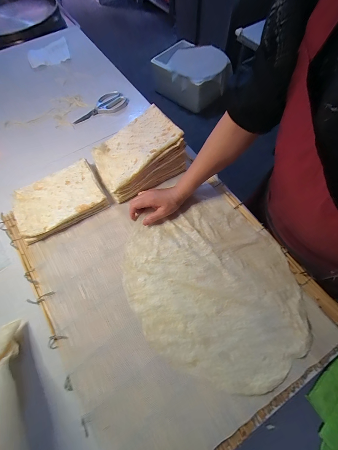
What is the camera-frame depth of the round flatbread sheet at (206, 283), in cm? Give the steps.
Opposite edges: (179, 214), (264, 394)
True span parallel to the image plane ≈ 44.2 cm
Span in the image = √((264 − 179)² + (394 − 214)²) = 199 px
Focal length ≈ 200 px
Depth = focal length × true span / span in the image = 200 × 44.2 / 199 = 44.4 cm
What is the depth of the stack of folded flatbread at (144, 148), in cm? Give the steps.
Opposite edges: (105, 188), (182, 130)
True span parallel to the image plane ≈ 26.3 cm
Span in the image = √((182 − 105)² + (188 − 130)²) = 96 px
Depth = focal length × true span / span in the image = 200 × 26.3 / 96 = 54.8 cm
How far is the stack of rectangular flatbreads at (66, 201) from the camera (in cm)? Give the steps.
Opposite edges: (15, 222), (99, 182)
True span parallel to the image plane ≈ 24.8 cm
Span in the image = √((99 − 15)² + (222 − 182)²) = 93 px
Depth = focal length × true span / span in the image = 200 × 24.8 / 93 = 53.3 cm
